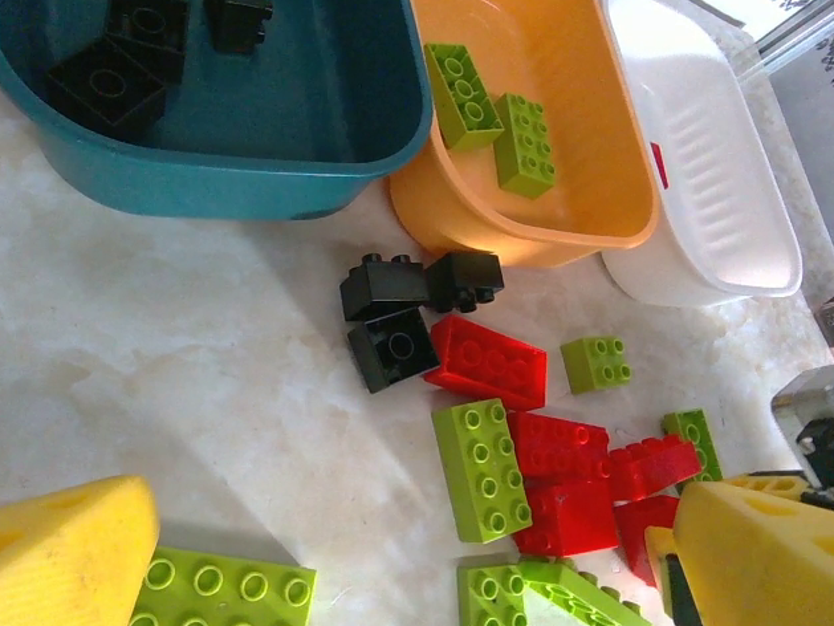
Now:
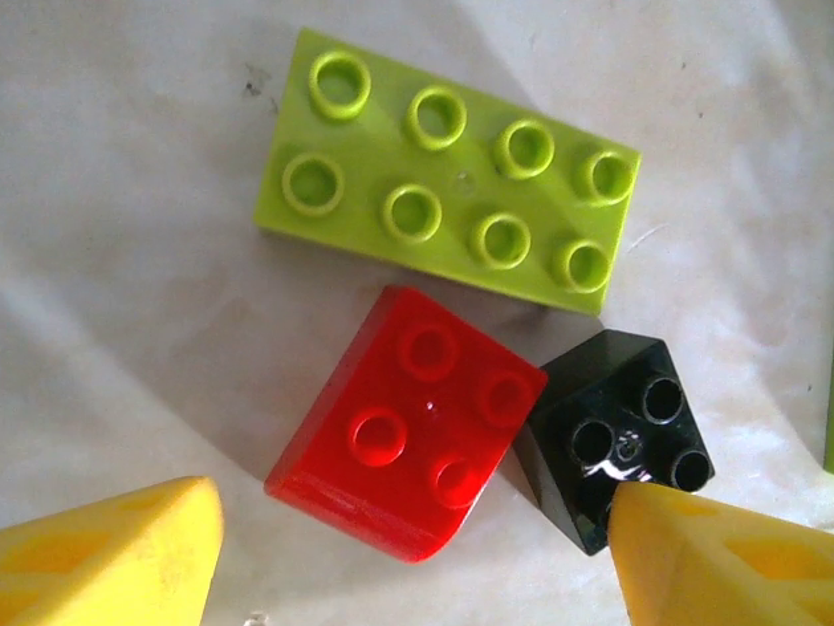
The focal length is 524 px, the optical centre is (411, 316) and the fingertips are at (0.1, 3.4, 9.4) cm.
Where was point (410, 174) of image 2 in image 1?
[194, 608]
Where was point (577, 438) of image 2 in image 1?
out of view
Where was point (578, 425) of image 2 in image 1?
out of view
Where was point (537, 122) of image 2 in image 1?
[258, 572]
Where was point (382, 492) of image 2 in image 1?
out of view
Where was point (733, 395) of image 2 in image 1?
out of view
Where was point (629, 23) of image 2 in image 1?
[322, 482]
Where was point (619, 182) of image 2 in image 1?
[304, 593]
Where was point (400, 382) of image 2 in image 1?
out of view
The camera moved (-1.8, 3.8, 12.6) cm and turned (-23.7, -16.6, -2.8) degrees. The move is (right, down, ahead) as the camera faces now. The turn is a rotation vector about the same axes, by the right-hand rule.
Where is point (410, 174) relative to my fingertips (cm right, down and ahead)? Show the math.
Match in image 1: (194, 608)
Lens distortion: small
With the camera's turn undone = (194, 608) rotated by (23.7, 16.6, 2.8) degrees = (367, 349)
Parallax in y = 349 - 174 = 175 px
Pixels from centre = 349 - 316 = 33 px
Depth = (focal length * move down - pixels from centre * move ahead) / parallax = (524 * 3.8 - 33 * 12.6) / 175 = (1991.2 - 415.8) / 175 = 1575.4 / 175 = 9.0 cm
Right of the camera = (x - centre x) * depth / focal length = (410 - 411) * 9.0 / 524 = 0.0 cm
Down from the camera = (y - centre y) * depth / focal length = (174 - 316) * 9.0 / 524 = -2.4 cm
Offset = (right, down, depth) - fingertips = (0.0, -2.4, 9.0) - (0.1, 3.4, 9.4) = (-0.1, -5.8, -0.4) cm
Would the fingertips close on that exact spot? no
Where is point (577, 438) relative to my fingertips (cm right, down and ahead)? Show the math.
Match in image 1: out of view, so can't triangulate
Estimated depth ≈ 9.5 cm
Right of the camera = (x - centre x) * depth / focal length = (577 - 411) * 9.5 / 524 = 3.0 cm
Down from the camera = (y - centre y) * depth / focal length = (438 - 316) * 9.5 / 524 = 2.2 cm
Offset = (right, down, depth) - fingertips = (3.0, 2.2, 9.5) - (0.1, 3.4, 9.4) = (2.9, -1.2, 0.1) cm
Would the fingertips close on that exact spot? maybe
